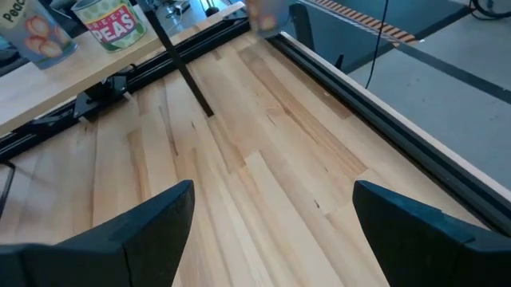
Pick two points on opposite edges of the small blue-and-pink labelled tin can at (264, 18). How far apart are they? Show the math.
True size ≈ 7.7 cm
Opposite edges: (249, 18), (288, 18)
Size in the image = 288 - 249 = 39 px
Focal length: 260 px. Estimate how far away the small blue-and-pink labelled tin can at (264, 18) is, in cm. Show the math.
Depth = focal length × true size / size in the image = 260 × 7.7 / 39 = 51.3 cm
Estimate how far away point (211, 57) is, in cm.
56.2
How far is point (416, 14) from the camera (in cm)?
183.7
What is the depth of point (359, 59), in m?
1.715
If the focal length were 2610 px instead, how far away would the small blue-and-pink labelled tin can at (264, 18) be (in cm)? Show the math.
Depth = focal length × true size / size in the image = 2610 × 7.7 / 39 = 515.3 cm
